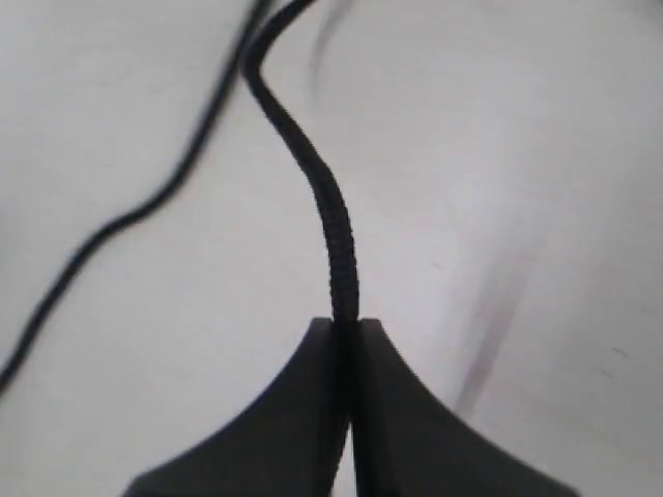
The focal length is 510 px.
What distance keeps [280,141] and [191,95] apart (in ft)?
0.193

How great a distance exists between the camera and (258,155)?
0.812 feet

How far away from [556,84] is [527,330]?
3.71 inches

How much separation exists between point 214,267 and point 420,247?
10.5 cm

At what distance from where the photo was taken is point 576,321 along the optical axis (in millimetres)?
190

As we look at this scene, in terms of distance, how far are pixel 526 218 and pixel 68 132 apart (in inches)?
10.02

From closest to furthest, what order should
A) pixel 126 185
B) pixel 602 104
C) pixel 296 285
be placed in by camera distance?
pixel 602 104, pixel 296 285, pixel 126 185

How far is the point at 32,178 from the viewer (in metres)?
0.311

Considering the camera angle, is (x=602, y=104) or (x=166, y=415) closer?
(x=602, y=104)

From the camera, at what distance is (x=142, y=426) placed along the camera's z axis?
0.273 metres

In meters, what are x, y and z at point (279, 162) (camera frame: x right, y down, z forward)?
(-0.025, -0.032, 0.243)

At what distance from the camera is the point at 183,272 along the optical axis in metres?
0.264

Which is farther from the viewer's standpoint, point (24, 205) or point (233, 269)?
point (24, 205)

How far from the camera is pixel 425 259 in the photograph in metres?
0.214

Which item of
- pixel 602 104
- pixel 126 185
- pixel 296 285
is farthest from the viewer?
pixel 126 185

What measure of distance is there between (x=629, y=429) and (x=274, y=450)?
0.169 meters

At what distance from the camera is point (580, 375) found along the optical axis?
0.189 m

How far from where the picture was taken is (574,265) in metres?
0.191

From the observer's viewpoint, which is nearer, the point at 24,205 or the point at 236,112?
the point at 236,112

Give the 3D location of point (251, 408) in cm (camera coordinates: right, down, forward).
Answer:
(-1.2, 2.7, 7.8)

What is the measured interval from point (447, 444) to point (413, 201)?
0.155 metres

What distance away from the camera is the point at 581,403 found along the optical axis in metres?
0.189

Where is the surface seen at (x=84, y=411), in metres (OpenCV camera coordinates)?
(-0.138, 0.103, 0.290)
